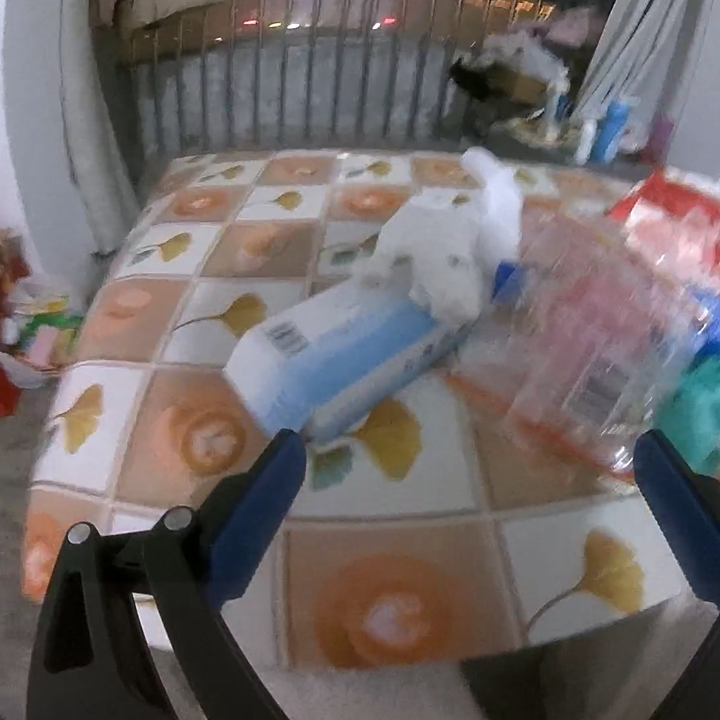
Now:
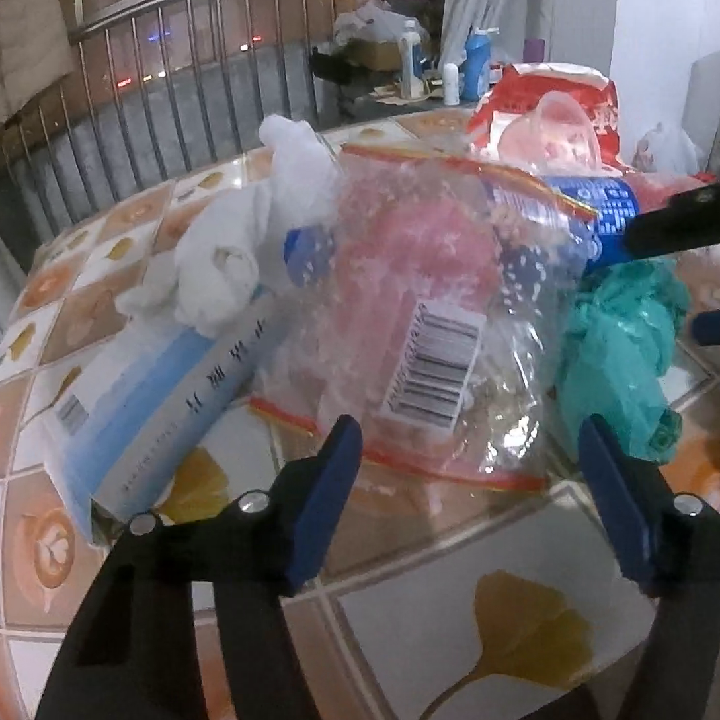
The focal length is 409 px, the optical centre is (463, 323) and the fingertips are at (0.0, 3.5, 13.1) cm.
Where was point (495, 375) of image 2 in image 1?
[632, 406]
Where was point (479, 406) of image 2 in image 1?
[619, 423]
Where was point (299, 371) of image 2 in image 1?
[499, 366]
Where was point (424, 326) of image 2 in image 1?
[599, 364]
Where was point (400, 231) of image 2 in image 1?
[592, 296]
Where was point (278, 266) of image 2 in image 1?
[488, 285]
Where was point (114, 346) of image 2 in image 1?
[330, 295]
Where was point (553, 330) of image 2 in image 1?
[669, 388]
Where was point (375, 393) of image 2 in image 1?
[558, 396]
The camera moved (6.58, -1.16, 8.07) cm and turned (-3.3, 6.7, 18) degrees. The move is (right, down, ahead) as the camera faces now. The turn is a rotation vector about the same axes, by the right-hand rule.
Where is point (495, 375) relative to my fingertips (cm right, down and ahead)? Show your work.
In image 1: (632, 406)
Lens distortion: too large to triangulate
Depth by eye ≈ 14.2 cm
Right of the camera = (x - centre x) · depth / focal length = (495 - 463) · 14.2 / 409 = 1.1 cm
Down from the camera = (y - centre y) · depth / focal length = (375 - 323) · 14.2 / 409 = 1.8 cm
From the fingertips = (right, down, depth) - fingertips = (1.1, 1.8, 14.2) - (0.0, 3.5, 13.1) = (1.1, -1.7, 1.1) cm
If I closed now, would that point be between the fingertips? no
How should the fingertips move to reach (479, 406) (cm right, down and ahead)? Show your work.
In image 1: (619, 423)
Lens distortion: too large to triangulate
Depth by eye ≈ 13.8 cm
Right of the camera = (x - centre x) · depth / focal length = (479 - 463) · 13.8 / 409 = 0.5 cm
Down from the camera = (y - centre y) · depth / focal length = (406 - 323) · 13.8 / 409 = 2.8 cm
From the fingertips = (right, down, depth) - fingertips = (0.5, 2.8, 13.8) - (0.0, 3.5, 13.1) = (0.5, -0.7, 0.7) cm
If I closed now, would that point be between the fingertips? maybe
